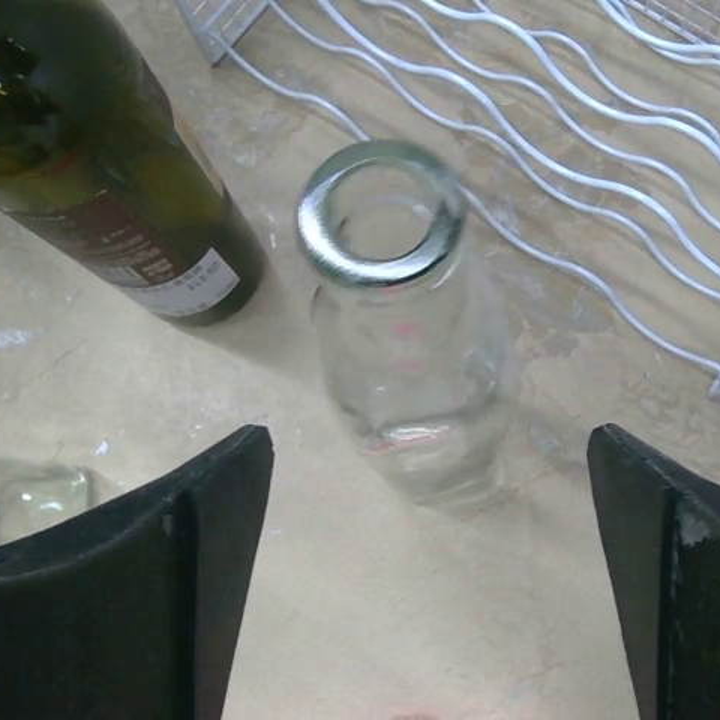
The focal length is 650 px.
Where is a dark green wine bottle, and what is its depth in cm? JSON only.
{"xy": [24, 96], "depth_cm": 18.4}
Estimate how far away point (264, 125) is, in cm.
40.0
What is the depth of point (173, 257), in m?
0.278
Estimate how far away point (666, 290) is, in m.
0.379
